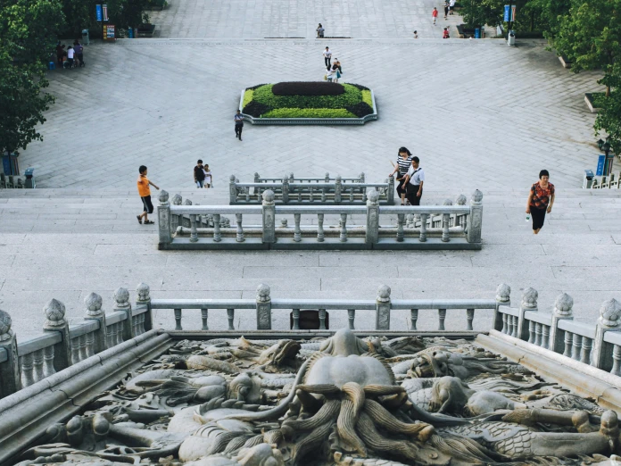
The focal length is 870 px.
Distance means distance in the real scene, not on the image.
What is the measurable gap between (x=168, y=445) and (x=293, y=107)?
29177 mm

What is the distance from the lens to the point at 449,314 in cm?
1559

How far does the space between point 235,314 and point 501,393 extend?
20.3ft

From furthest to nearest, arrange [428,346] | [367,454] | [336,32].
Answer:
[336,32], [428,346], [367,454]

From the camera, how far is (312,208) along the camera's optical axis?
18.3 metres

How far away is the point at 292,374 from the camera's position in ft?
36.5

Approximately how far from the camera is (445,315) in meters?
15.3

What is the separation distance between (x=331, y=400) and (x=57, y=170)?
2502 centimetres

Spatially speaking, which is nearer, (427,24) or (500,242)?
(500,242)

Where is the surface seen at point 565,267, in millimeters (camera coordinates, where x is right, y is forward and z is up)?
(5130, 17383, -692)

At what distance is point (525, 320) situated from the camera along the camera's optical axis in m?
13.2

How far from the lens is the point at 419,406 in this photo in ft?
32.7

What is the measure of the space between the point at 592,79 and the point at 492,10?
21.6ft

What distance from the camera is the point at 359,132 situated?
116 feet

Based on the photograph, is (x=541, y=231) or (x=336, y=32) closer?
(x=541, y=231)

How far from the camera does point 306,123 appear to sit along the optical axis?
3650 centimetres

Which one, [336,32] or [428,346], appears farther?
[336,32]

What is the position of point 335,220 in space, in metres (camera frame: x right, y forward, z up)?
(0.67, 23.76, 0.33)

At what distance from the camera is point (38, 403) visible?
9.35 metres

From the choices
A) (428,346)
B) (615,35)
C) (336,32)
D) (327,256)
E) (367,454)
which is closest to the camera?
(367,454)

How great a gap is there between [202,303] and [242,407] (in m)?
4.32

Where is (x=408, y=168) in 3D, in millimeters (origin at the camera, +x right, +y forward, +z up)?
(2437, 21560, 1613)

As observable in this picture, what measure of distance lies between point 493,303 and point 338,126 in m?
23.0
